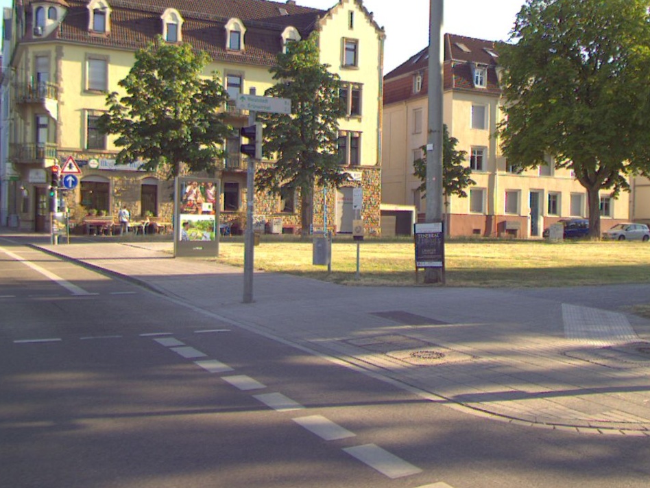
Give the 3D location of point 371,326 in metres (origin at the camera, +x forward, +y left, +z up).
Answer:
(9.47, -0.65, -1.10)

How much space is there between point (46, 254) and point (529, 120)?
98.2 ft

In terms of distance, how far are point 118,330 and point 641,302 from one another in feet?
29.1

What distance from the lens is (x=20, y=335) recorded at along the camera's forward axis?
26.8ft

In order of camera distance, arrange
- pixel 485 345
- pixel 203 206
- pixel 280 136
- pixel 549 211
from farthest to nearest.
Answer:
pixel 549 211, pixel 280 136, pixel 203 206, pixel 485 345

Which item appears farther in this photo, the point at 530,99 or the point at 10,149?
the point at 10,149

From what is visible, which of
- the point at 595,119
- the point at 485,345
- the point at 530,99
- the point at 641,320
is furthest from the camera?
the point at 530,99

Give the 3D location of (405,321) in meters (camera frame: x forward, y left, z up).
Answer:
(9.79, -1.16, -1.07)

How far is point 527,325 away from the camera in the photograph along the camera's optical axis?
9.58 meters

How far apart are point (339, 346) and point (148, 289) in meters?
6.22

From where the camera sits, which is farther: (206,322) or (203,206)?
(203,206)

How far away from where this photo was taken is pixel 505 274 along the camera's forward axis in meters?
17.2

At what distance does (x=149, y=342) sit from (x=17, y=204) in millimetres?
41355

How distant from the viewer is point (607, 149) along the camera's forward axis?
125ft

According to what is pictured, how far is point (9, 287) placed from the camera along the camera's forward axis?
1288 centimetres

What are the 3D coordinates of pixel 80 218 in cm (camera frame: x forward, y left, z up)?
(4190, 1522, 154)

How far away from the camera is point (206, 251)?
20816 millimetres

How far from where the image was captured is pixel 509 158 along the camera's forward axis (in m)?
48.7

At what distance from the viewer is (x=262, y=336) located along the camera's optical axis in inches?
347

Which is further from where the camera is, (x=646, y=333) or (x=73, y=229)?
(x=73, y=229)

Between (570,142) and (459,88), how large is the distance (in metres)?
16.6

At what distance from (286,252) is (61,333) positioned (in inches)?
597

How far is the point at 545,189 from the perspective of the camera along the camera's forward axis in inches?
2294
